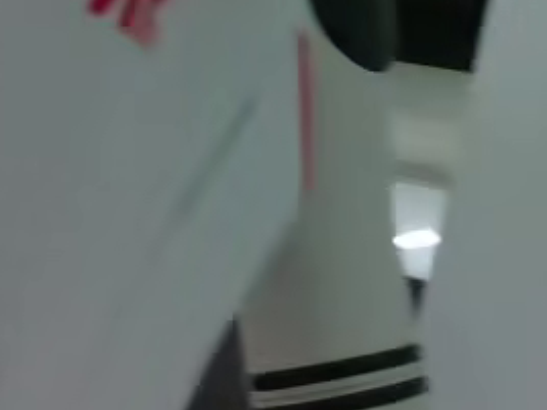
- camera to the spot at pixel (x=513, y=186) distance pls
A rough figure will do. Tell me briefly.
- About 0.83 meters from the camera.
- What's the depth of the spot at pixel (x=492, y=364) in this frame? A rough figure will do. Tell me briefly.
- Roughly 0.81 meters.
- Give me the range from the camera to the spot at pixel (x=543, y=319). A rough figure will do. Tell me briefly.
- 0.80 meters or so.
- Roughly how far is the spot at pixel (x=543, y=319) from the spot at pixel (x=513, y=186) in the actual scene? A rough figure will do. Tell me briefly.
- Approximately 0.09 meters.
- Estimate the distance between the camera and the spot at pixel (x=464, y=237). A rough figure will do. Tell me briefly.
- I'd say 0.83 meters.
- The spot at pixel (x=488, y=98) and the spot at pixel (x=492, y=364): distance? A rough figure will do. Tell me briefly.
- Best guess: 0.18 meters.
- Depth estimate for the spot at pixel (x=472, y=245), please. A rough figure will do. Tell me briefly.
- The spot at pixel (x=472, y=245) sits about 0.83 meters away.
